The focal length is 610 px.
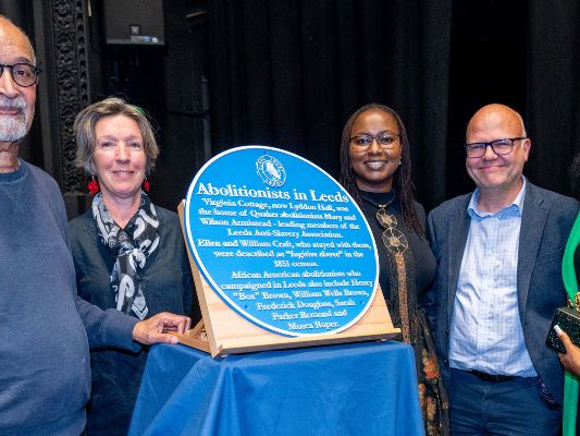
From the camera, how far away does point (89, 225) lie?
1939 millimetres

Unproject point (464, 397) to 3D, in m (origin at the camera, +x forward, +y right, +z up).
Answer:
(2.14, 0.61, -0.62)

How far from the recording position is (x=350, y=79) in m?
4.12

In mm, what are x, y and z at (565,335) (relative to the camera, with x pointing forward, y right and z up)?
(1771, 795, -338)

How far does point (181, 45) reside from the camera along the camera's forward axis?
16.1 ft

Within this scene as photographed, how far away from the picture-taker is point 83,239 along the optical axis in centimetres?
190

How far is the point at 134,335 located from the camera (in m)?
1.57

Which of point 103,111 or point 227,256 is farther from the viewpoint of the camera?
point 103,111

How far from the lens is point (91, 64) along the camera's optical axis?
4176 millimetres

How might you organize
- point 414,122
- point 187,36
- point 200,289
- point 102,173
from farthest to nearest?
point 187,36, point 414,122, point 102,173, point 200,289

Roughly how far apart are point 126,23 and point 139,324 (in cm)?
300

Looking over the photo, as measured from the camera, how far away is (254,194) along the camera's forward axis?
1395 mm

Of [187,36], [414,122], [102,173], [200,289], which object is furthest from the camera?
[187,36]

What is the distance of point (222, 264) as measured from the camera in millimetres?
1294

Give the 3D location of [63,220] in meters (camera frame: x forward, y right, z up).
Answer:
(1.71, -0.63, -0.01)

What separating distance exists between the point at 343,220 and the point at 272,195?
0.66 ft

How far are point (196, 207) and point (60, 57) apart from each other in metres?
3.28

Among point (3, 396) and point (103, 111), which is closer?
point (3, 396)

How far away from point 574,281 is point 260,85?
3235 millimetres

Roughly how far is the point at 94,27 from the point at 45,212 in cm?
300

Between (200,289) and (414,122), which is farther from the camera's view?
(414,122)

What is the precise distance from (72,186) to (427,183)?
2.35 meters

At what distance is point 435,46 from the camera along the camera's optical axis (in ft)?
11.5
